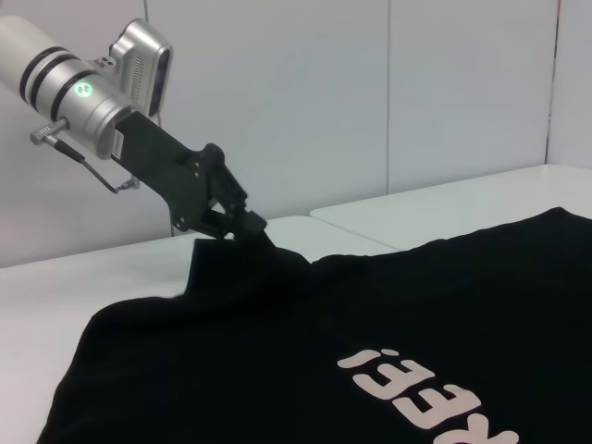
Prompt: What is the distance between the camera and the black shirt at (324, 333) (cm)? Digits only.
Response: 47.8

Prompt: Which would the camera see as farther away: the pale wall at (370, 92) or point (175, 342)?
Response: pale wall at (370, 92)

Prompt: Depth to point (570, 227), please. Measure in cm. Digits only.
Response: 75.4

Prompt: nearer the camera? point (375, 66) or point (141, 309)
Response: point (141, 309)

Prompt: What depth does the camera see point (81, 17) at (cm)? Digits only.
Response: 70.1

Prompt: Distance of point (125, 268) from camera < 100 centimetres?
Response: Yes.

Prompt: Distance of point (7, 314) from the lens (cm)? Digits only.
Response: 57.4

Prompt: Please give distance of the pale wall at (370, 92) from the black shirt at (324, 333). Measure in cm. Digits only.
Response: 56.5

